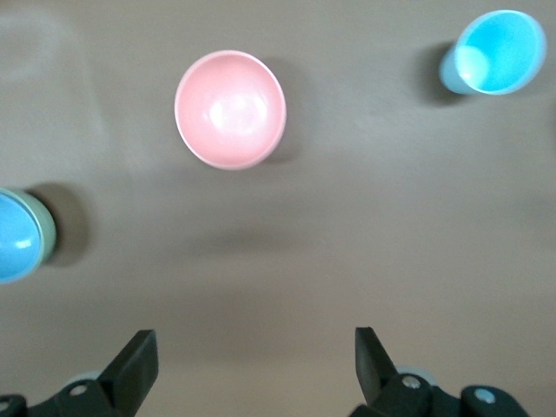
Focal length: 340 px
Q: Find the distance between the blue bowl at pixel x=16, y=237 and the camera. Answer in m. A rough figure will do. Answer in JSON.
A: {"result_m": 0.50}
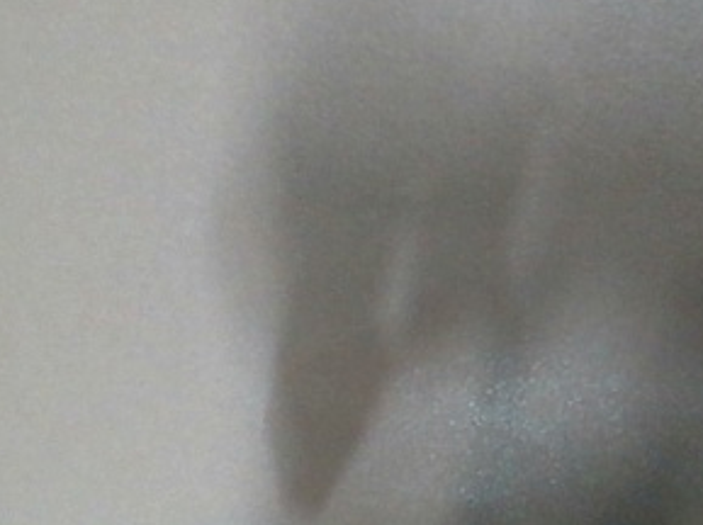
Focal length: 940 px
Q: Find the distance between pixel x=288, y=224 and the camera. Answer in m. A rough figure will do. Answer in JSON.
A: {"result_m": 0.15}
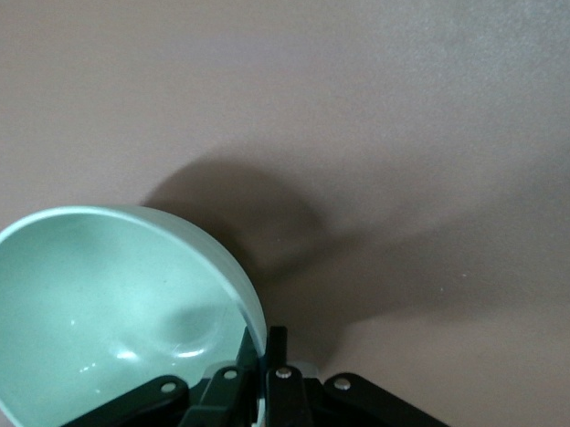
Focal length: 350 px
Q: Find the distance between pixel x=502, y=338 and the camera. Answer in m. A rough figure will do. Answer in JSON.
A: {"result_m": 0.15}
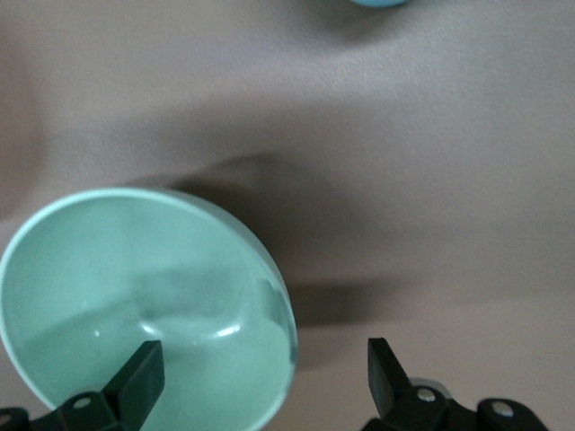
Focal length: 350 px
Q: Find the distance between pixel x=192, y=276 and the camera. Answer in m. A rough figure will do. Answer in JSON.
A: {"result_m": 0.20}
